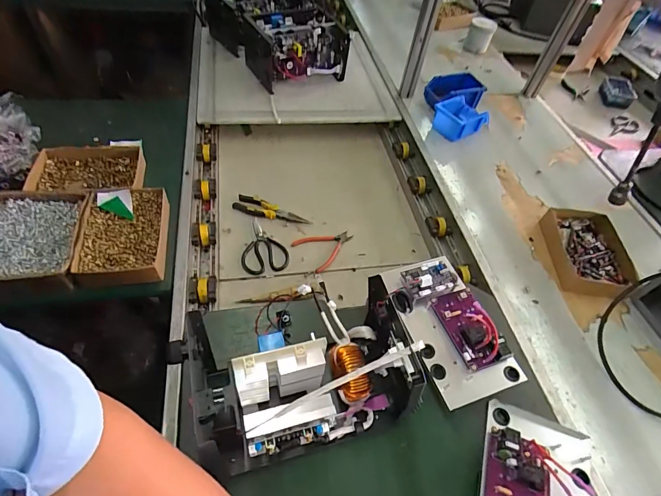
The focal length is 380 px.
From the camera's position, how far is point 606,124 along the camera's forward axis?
1511 mm

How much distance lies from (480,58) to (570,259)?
112.8cm

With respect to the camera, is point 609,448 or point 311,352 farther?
point 609,448

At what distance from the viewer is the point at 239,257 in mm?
864

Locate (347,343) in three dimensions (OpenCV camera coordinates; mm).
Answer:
(25, 145, 583)

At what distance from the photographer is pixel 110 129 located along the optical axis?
1008 mm

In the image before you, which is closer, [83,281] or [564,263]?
[83,281]

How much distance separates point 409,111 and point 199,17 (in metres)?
0.941

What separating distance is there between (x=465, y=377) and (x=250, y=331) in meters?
0.372

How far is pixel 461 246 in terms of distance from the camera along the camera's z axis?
2.974 feet

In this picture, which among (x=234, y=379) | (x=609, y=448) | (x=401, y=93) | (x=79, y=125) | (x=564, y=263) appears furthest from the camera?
(x=401, y=93)

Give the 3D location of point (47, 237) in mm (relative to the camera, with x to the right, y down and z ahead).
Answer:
(-547, -19, 730)

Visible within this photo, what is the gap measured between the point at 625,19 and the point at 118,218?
1.405 metres

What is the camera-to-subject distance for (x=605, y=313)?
77.3 cm

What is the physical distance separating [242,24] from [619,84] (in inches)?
62.20

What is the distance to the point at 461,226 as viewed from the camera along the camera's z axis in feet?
2.985

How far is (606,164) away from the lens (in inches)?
45.98

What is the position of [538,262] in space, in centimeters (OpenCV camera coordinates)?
(46.5, 3.4, 86.1)

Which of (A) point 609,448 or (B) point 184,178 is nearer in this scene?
(A) point 609,448

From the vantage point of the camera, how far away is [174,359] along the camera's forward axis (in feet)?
1.442

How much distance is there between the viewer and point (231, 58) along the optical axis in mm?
1300

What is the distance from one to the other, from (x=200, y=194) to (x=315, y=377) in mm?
566

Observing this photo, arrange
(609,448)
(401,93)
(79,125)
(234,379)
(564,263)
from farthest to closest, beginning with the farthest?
(401,93), (79,125), (564,263), (609,448), (234,379)
